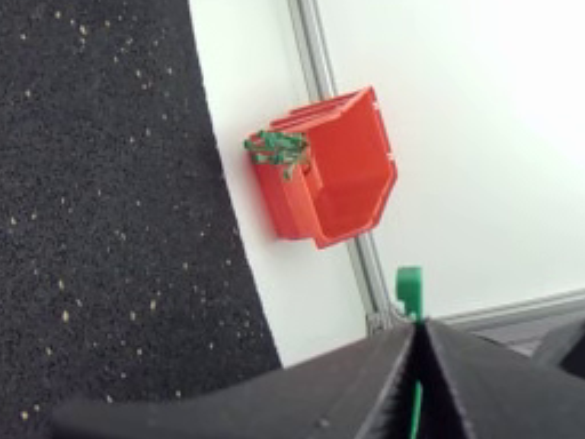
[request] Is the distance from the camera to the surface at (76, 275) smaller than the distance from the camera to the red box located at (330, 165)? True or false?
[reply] True
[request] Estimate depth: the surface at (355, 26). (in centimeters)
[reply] 83.4 centimeters
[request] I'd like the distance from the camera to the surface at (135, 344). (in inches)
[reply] 14.4 inches
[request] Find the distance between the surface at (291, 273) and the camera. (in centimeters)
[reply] 66.5 centimeters
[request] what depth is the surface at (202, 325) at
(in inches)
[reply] 17.5 inches
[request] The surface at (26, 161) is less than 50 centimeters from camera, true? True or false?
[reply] True
